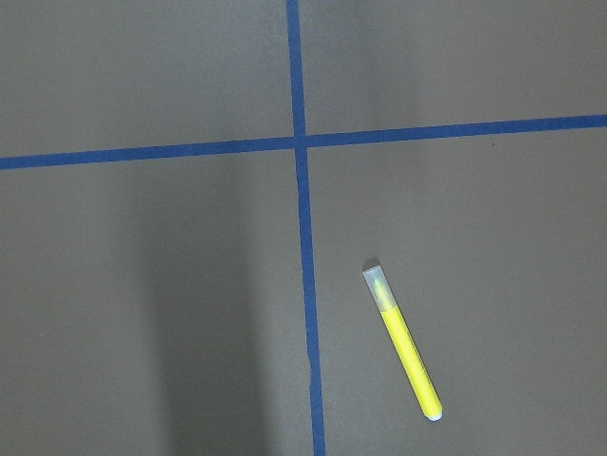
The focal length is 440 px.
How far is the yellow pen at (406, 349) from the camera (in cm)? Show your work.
True span ≈ 13.9 cm
Opposite edges: (370, 267), (437, 419)
Span in pixels = √((437 − 370)² + (419 − 267)²) = 166 px
Depth = focal length × true span / span in pixels = 440 × 13.9 / 166 = 36.8 cm
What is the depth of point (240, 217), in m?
0.37
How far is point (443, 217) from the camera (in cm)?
36.7
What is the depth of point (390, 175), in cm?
36.7
